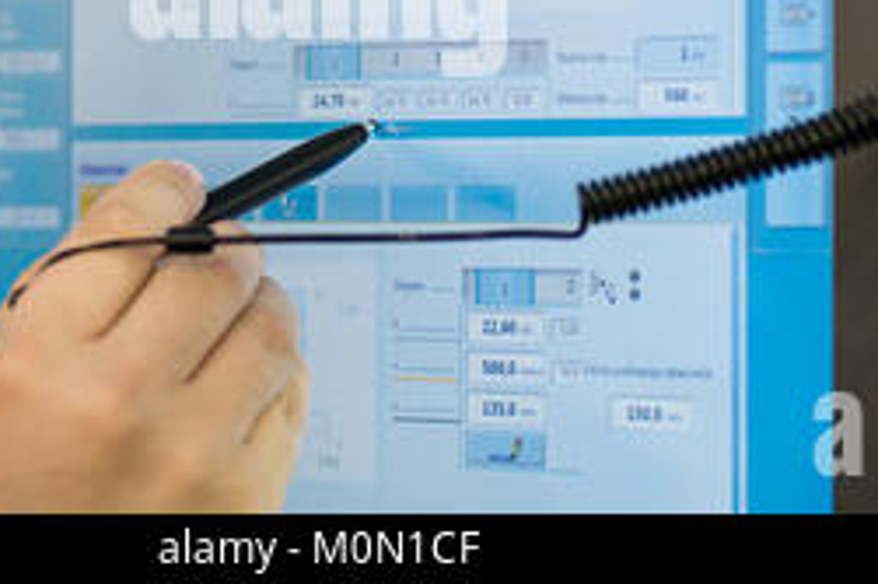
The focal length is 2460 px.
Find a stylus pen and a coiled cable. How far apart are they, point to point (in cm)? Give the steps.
Stylus pen: pixel (281, 173), depth ≈ 65.7 cm
Coiled cable: pixel (701, 166), depth ≈ 62.9 cm
Difference in the image plane ≈ 10.8 cm
Depth difference = 65.7 − 62.9 = 2.8 cm
Distance = √(difference in the image plane² + depth difference²) = √(10.8² + 2.8²) = 11.2 cm
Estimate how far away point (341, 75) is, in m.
0.69
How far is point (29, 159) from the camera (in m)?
0.72
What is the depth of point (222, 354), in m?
0.66
